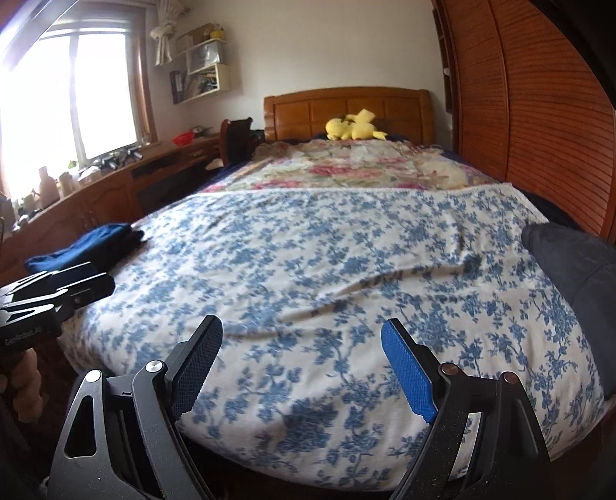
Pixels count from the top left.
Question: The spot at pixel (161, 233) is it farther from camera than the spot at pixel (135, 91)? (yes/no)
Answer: No.

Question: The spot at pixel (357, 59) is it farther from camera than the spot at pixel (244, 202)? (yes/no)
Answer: Yes.

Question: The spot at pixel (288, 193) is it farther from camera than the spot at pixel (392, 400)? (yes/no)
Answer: Yes.

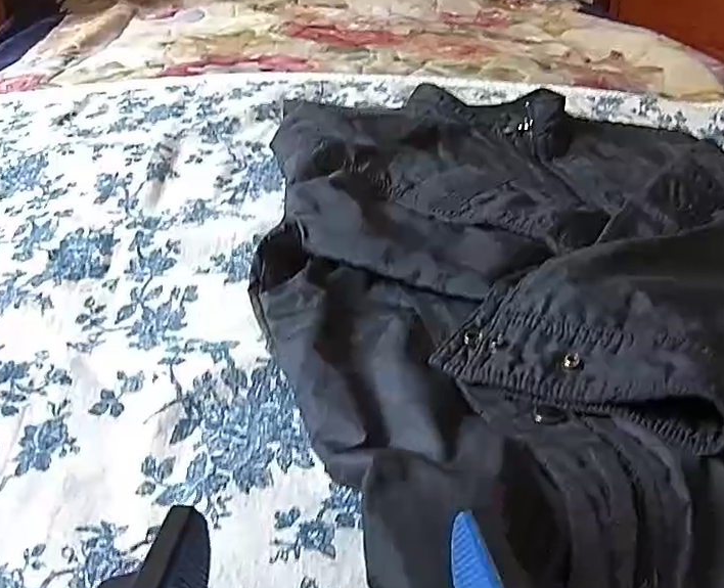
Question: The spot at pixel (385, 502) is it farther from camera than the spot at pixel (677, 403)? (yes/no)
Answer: No.

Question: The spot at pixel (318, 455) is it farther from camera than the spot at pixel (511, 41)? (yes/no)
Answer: No.

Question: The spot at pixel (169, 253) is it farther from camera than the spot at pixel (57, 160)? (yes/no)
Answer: No.

